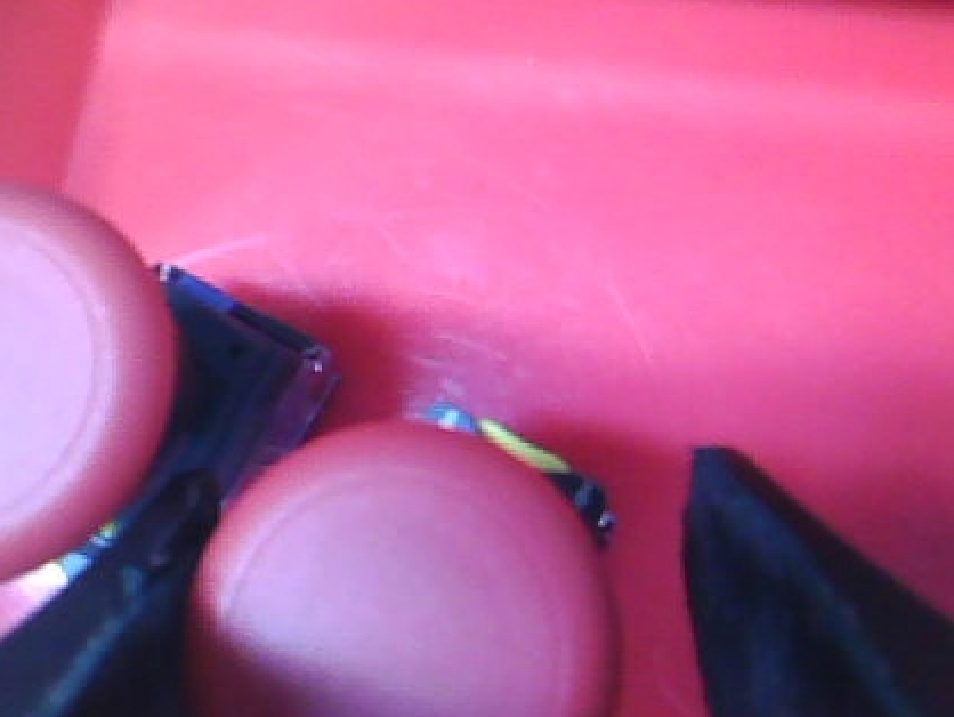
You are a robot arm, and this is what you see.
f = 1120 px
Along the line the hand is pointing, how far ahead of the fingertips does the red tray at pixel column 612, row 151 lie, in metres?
0.080 m
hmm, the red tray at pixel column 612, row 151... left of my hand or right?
right
